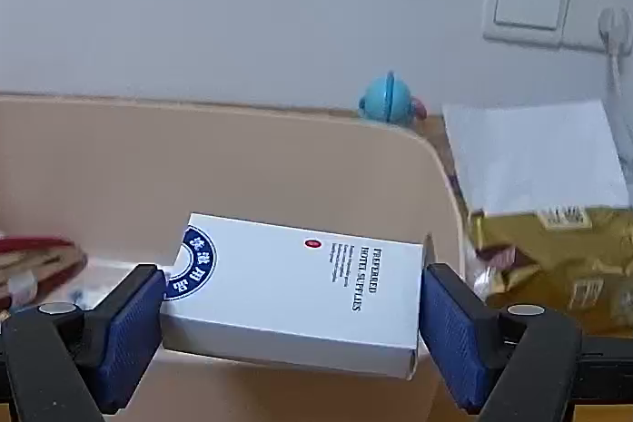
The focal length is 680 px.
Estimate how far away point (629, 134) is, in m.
0.691
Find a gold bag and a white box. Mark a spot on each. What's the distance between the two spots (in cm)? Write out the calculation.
Gold bag: at (564, 240), depth ≈ 36.4 cm
White box: at (296, 294), depth ≈ 12.8 cm
Offset across the image ≈ 15.8 cm
Depth offset = 36.4 - 12.8 = 23.6 cm
Straight-line distance = sqrt(offset across the image^2 + depth offset^2) = sqrt(15.8^2 + 23.6^2) = 28.4 cm
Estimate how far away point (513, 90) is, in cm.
68.1
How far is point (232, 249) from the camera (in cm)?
13.5
